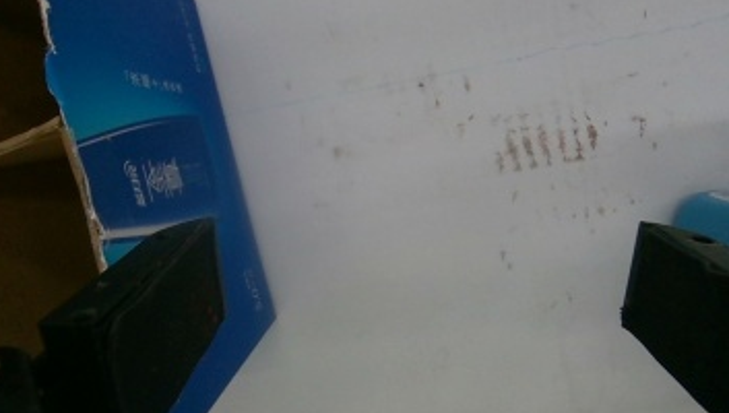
- estimated depth of the spot at pixel (659, 155) (centimeters): 30.8
- estimated depth of the spot at pixel (240, 306) (centimeters): 29.8
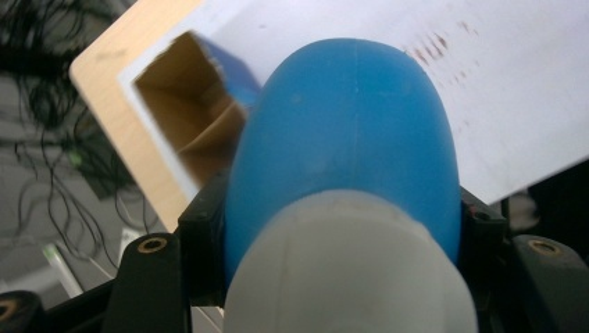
- estimated depth of the spot at pixel (40, 207) (centimeters): 130.0
- estimated depth of the spot at pixel (78, 257) (centimeters): 129.5
